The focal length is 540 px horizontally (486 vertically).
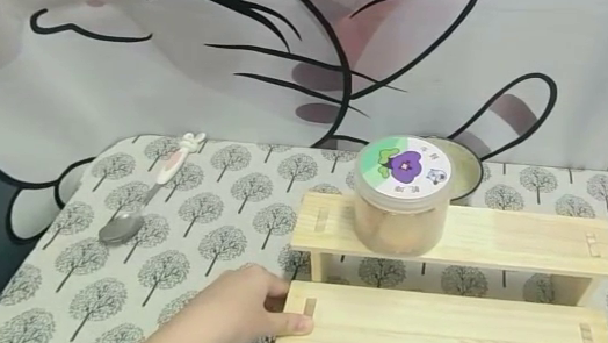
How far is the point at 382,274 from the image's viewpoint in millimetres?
605

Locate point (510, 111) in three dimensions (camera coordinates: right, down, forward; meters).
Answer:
(0.257, -0.080, 0.644)

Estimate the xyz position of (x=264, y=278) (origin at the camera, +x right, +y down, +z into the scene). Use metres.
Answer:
(-0.030, 0.096, 0.492)

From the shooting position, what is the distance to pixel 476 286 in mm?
584

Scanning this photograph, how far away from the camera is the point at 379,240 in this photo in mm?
487

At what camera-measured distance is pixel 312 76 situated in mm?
654

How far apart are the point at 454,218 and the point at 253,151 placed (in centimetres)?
33.1

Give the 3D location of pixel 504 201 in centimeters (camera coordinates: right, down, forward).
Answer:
(25.2, 4.4, 66.6)

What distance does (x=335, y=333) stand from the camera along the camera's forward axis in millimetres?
502

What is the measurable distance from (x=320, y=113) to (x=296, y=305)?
275 millimetres

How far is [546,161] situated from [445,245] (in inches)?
11.75

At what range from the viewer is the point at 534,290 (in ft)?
1.885

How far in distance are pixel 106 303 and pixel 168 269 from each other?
6.2cm

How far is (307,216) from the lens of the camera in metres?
0.527

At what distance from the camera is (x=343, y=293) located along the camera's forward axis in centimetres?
53.3

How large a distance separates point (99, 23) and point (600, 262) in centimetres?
58.8

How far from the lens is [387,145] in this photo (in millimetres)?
468
